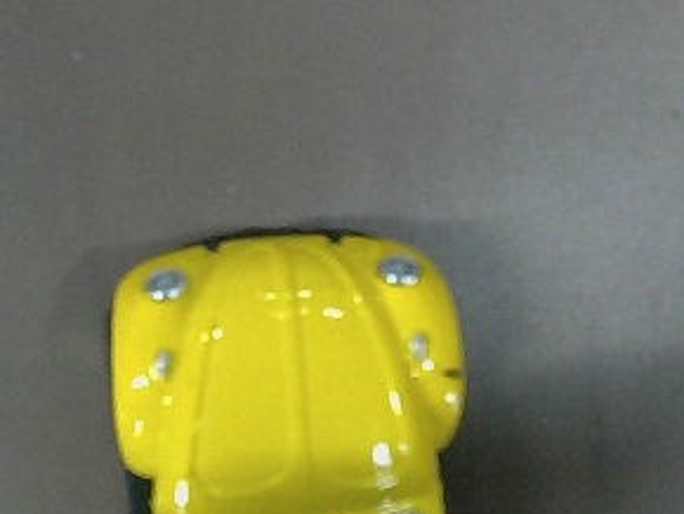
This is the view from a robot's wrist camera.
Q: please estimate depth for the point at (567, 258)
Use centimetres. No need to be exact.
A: Depth: 17 cm.
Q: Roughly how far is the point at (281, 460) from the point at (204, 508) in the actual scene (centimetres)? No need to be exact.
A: Close to 1 cm.
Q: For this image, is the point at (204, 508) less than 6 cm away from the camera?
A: no
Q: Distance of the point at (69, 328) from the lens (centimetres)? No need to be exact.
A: 16 cm, roughly.
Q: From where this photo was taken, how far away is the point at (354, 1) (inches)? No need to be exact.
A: Maybe 6 in.
